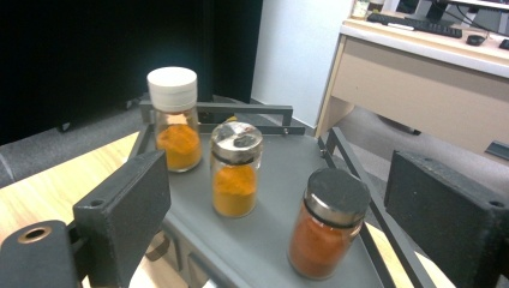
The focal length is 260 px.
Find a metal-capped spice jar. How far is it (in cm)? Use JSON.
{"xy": [235, 139], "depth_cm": 27.1}
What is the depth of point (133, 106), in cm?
195.8
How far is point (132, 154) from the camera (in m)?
0.36
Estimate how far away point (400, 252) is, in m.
0.24
